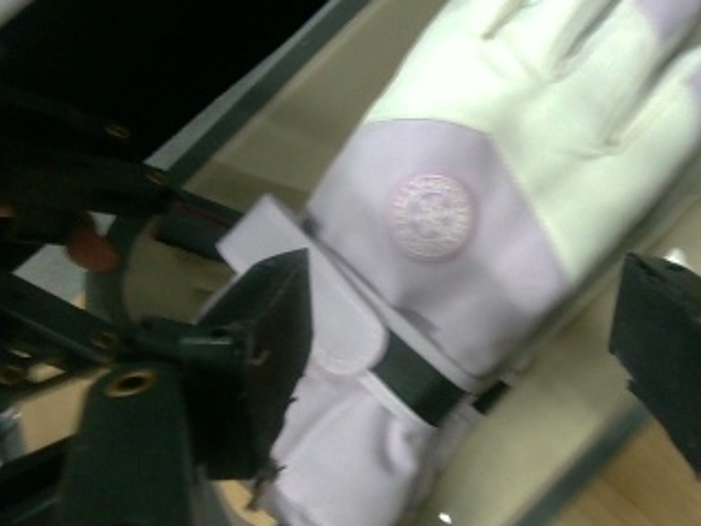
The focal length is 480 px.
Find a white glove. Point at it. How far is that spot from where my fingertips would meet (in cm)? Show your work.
Where the fingertips would meet: pixel (453, 290), depth ≈ 11.2 cm
White glove: pixel (537, 123), depth ≈ 15.7 cm
Forward = object depth − fingertip depth = 15.7 − 11.2 = 4.5 cm
Right of the fingertips ≈ 3.2 cm
Down from the fingertips ≈ -5.2 cm
Total distance = √(forward² + right² + down²) = √(4.5² + 3.2² + (-5.2)²) = 7.6 cm
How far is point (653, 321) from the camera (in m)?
0.085
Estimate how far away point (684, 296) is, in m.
0.079
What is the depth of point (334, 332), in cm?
15.9
